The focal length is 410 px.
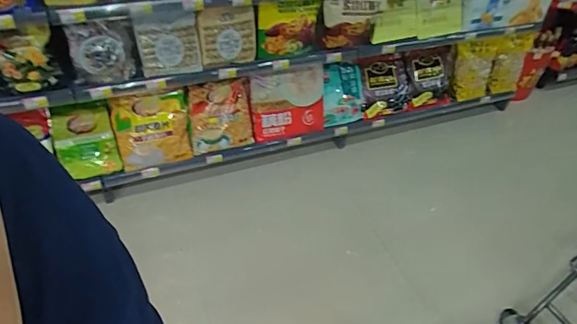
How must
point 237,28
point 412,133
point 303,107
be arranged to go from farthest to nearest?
point 412,133 → point 303,107 → point 237,28

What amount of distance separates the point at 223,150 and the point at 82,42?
2.288ft

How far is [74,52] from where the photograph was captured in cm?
129.8

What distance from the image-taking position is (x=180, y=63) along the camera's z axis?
1484mm

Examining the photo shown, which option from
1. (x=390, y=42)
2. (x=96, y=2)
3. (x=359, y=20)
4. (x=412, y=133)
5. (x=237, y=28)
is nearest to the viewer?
(x=96, y=2)

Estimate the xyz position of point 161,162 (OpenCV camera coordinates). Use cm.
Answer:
(-51.8, 0.1, 168.2)

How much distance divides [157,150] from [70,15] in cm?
59.4

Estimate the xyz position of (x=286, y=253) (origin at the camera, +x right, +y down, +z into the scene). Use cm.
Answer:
(-0.9, 47.0, 210.7)

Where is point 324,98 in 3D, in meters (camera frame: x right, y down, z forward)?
(0.173, -0.308, 1.986)

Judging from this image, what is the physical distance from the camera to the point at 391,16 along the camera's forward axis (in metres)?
1.999

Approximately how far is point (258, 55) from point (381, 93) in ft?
2.937

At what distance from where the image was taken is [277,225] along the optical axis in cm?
216.1

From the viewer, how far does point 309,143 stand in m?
2.097

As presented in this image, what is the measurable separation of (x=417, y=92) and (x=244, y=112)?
1.128 m

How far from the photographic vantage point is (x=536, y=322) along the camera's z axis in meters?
1.559

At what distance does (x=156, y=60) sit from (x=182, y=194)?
645 mm

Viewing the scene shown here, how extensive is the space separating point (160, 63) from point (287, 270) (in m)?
1.139

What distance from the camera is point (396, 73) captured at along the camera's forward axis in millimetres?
2280

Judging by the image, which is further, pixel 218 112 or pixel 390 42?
pixel 390 42

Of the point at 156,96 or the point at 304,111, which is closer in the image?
the point at 156,96

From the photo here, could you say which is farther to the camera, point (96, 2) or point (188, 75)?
point (188, 75)

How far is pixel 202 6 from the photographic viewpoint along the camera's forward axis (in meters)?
1.331

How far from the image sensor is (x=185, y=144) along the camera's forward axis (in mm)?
1723
